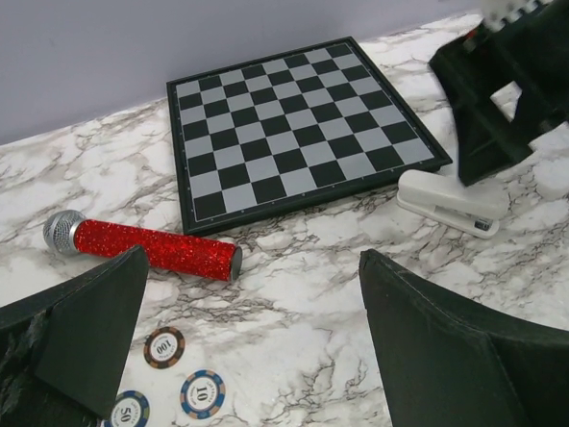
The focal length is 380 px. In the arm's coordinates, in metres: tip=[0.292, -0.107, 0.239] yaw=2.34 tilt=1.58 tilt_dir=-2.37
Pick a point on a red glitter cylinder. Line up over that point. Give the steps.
Red glitter cylinder: at (195, 256)
Where the gripper would land: (293, 402)
Error right in the picture ~ -0.090 m
Error up in the picture ~ 0.129 m
Picture right, in the arm's axes = (cos(yaw), sin(yaw)) = (cos(2.34), sin(2.34)) = (-0.696, 0.718)
Picture up, in the arm's axes = (-sin(yaw), cos(yaw)) = (-0.718, -0.696)
Move = error right * picture right + error up * picture up = -0.090 * (-0.696, 0.718) + 0.129 * (-0.718, -0.696) = (-0.030, -0.154) m
Target = tip + move = (0.292, -0.107) + (-0.030, -0.154) = (0.262, -0.261) m
Length of the move = sqrt((-0.030)**2 + (-0.154)**2) = 0.157 m
Lined up before the move (within 0.02 m)? 0.157 >= 0.02, so no
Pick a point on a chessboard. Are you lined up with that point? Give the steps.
Chessboard: at (281, 134)
Where the gripper would land: (293, 402)
Error right in the picture ~ -0.001 m
Error up in the picture ~ 0.315 m
Picture right, in the arm's axes = (cos(yaw), sin(yaw)) = (cos(2.34), sin(2.34)) = (-0.696, 0.718)
Picture up, in the arm's axes = (-sin(yaw), cos(yaw)) = (-0.718, -0.696)
Move = error right * picture right + error up * picture up = -0.001 * (-0.696, 0.718) + 0.315 * (-0.718, -0.696) = (-0.225, -0.220) m
Target = tip + move = (0.292, -0.107) + (-0.225, -0.220) = (0.067, -0.327) m
Length of the move = sqrt((-0.225)**2 + (-0.220)**2) = 0.315 m
Lined up (within 0.02 m)? 0.315 >= 0.02, so no
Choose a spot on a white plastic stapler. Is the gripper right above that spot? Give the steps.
White plastic stapler: at (473, 210)
Where the gripper would land: (293, 402)
Error right in the picture ~ 0.185 m
Error up in the picture ~ 0.154 m
Picture right, in the arm's axes = (cos(yaw), sin(yaw)) = (cos(2.34), sin(2.34)) = (-0.696, 0.718)
Picture up, in the arm's axes = (-sin(yaw), cos(yaw)) = (-0.718, -0.696)
Move = error right * picture right + error up * picture up = 0.185 * (-0.696, 0.718) + 0.154 * (-0.718, -0.696) = (-0.239, 0.026) m
Target = tip + move = (0.292, -0.107) + (-0.239, 0.026) = (0.053, -0.081) m
Length of the move = sqrt((-0.239)**2 + 0.026**2) = 0.240 m
Lined up (within 0.02 m)? 0.240 >= 0.02, so no
